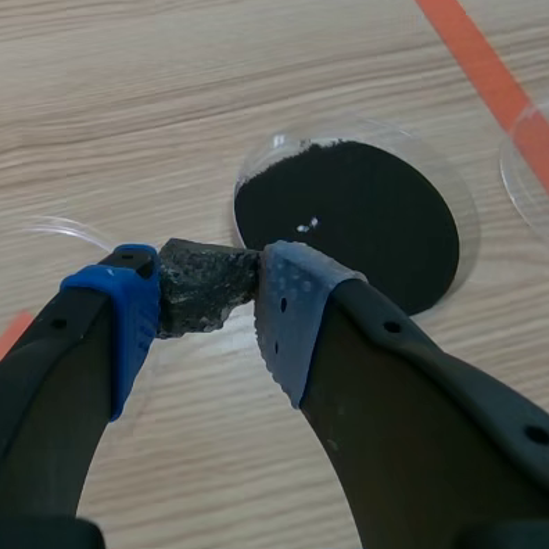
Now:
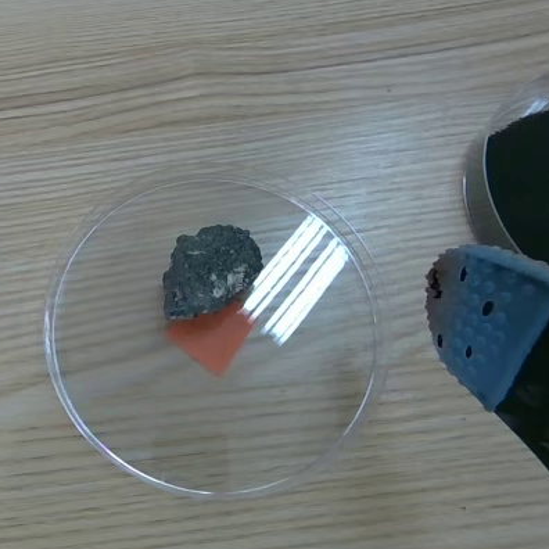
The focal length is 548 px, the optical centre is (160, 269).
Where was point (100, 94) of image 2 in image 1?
out of view
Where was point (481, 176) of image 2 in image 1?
[242, 210]
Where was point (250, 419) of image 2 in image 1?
hidden
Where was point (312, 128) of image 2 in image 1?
[112, 182]
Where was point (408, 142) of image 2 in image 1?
[188, 187]
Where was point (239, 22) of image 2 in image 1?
[57, 103]
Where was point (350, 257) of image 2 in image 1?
hidden
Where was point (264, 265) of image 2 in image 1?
hidden
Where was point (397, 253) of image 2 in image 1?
hidden
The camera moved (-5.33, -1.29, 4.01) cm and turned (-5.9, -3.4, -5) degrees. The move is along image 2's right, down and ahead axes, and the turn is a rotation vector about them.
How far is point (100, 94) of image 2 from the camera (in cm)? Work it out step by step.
In image 1: out of view, so can't triangulate
Depth ~ 19.0 cm
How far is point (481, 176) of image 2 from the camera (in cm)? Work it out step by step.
In image 1: (242, 210)
Lens distortion: small
With the camera's turn undone = (242, 210) rotated by (5.9, 3.4, 5) degrees = (285, 160)
Disparity in x = 285 - 481 = -196 px
Pixels from centre = 285 - 160 = 125 px
Depth = (focal length * move right - pixels from centre * move ahead) / disparity = (548 * (-5.33) - 125 * 4.01) / (-196) = (-2920.84 - 501.25) / (-196) = -3422.09 / (-196) = 17.5 cm
